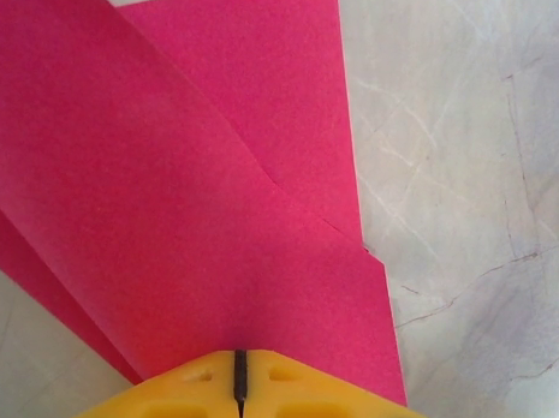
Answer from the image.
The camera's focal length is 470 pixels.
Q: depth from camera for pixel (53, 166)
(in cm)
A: about 6.3 cm
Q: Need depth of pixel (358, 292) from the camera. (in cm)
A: about 10.4 cm
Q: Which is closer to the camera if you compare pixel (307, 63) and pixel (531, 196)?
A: pixel (307, 63)
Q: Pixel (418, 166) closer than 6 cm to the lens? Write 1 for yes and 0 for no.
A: 0
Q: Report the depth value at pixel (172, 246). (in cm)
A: about 7.6 cm
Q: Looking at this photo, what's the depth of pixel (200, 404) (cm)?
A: about 7.0 cm
